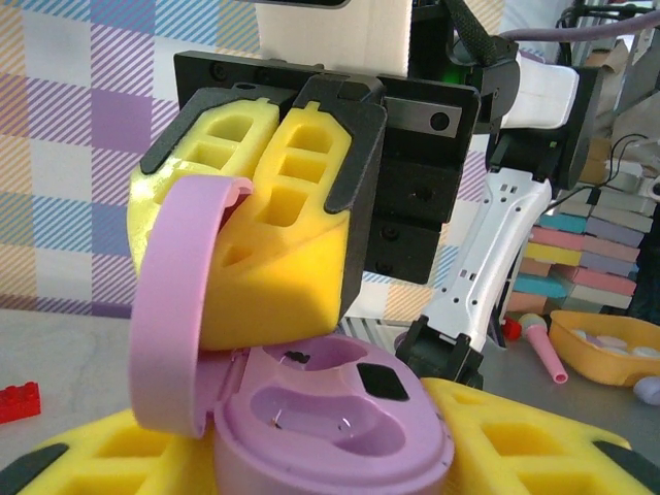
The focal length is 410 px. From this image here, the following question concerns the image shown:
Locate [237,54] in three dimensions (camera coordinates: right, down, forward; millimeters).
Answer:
(-132, -298, 616)

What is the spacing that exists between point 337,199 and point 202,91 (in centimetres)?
5.9

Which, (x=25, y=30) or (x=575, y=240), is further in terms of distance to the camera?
(x=575, y=240)

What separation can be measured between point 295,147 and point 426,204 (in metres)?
0.056

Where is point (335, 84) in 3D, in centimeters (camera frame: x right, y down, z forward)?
(0.3, -4.6, 11.3)

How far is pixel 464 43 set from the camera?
21.9 cm

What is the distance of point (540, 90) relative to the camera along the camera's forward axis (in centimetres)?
34.5

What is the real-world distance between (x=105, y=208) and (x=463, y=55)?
61.8 cm

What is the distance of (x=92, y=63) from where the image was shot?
59.3 centimetres

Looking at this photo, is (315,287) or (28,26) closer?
(315,287)

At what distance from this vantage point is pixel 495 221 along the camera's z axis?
428 mm

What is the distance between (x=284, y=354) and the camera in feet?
0.277

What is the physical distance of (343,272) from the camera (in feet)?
0.296

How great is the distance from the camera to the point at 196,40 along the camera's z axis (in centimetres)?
60.3

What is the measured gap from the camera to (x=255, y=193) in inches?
3.39

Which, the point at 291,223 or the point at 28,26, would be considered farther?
the point at 28,26

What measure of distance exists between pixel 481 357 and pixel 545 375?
355 millimetres
